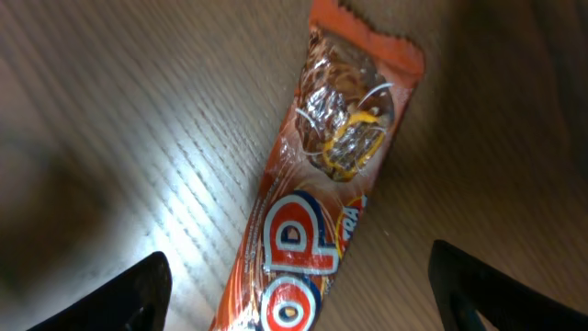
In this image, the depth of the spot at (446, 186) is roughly 5.2 inches.
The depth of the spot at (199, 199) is 5.5 inches.
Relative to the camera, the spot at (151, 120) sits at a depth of 5.4 inches.
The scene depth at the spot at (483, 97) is 5.0 inches.
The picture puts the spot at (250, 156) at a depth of 5.4 inches.
